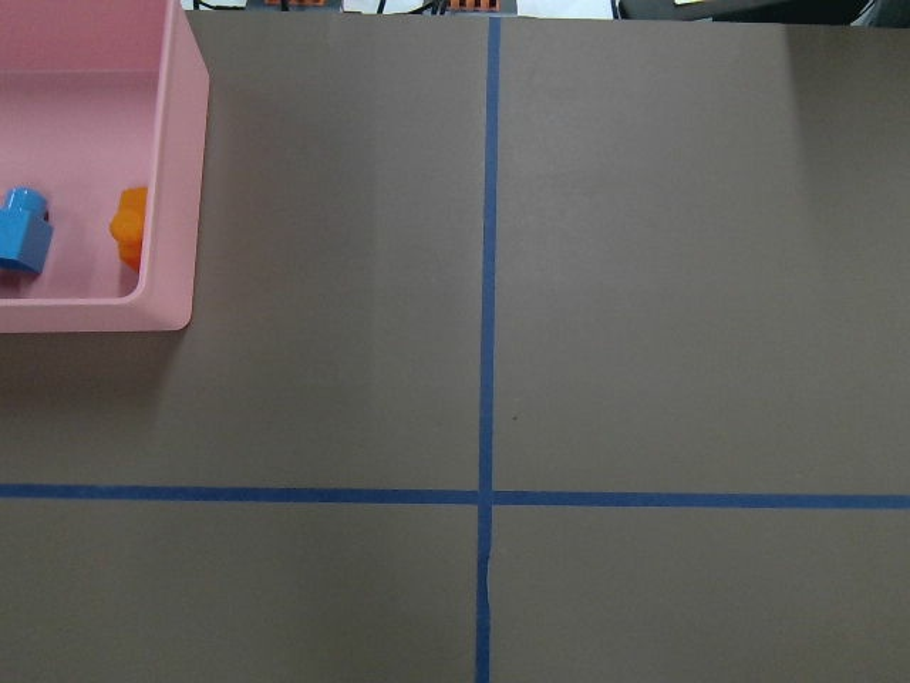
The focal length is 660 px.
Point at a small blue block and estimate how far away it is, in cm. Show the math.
Pixel: (26, 234)
Endpoints: (26, 188), (26, 271)
Size in pixels = 271 − 188 = 83 px
Actual size ≈ 6.2 cm
Depth = focal length × actual size ÷ size in pixels = 660 × 6.2 ÷ 83 = 49.3 cm
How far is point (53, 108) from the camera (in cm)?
53.0
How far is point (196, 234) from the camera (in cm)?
50.8
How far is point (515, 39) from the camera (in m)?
0.557
